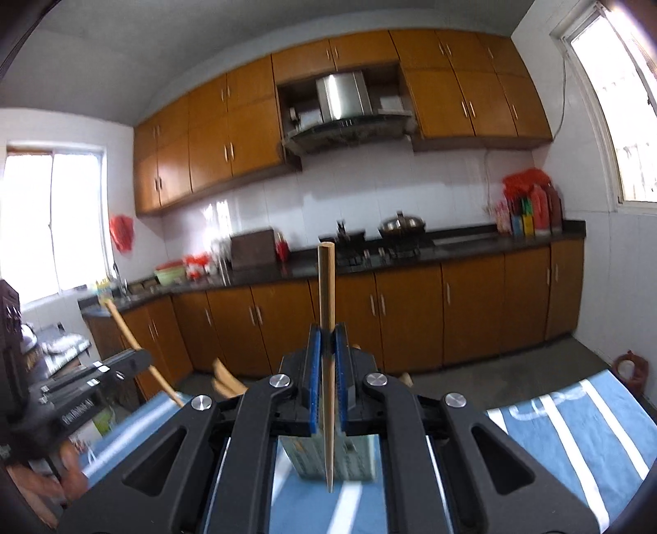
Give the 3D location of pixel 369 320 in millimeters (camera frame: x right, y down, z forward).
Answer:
(242, 314, 1449)

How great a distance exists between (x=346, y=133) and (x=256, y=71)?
92.4 centimetres

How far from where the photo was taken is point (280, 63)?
56.36 inches

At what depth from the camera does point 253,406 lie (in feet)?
0.22

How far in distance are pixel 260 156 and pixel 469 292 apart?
160.1 centimetres

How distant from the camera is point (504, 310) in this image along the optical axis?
1.27 metres

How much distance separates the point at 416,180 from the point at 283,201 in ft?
3.54

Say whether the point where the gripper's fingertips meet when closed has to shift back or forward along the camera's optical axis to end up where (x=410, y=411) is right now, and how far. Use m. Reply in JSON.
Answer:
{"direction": "back", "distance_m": 0.067}

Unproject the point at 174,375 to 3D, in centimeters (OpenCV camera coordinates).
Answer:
(-119.6, 84.6, 157.5)

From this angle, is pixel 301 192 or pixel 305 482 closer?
pixel 305 482

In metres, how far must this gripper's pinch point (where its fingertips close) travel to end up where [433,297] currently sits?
1.37

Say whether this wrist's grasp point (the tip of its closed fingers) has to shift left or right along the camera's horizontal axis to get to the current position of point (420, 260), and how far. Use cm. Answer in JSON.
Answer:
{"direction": "right", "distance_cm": 50.3}

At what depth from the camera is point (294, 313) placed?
152.8 centimetres

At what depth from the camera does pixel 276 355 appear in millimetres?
1614

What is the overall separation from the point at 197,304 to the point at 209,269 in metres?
0.54

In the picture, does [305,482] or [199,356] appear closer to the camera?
[305,482]

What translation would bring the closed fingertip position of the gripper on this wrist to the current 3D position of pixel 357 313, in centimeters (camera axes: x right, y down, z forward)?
(17.1, 23.3, 132.6)

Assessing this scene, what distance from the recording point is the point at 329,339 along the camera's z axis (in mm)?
117

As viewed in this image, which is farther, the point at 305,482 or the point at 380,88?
the point at 380,88

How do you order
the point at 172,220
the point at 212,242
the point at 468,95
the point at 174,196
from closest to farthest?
the point at 468,95 < the point at 174,196 < the point at 212,242 < the point at 172,220

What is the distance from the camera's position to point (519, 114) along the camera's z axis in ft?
3.87

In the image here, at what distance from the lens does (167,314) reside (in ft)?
5.43

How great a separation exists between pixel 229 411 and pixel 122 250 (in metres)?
2.45

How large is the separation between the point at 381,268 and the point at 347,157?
3.275 ft

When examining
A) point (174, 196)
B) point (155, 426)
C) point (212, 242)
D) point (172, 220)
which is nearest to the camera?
point (155, 426)

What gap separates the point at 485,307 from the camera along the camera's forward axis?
129.9 centimetres

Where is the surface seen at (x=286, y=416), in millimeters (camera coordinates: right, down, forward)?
(-13, 46, 67)
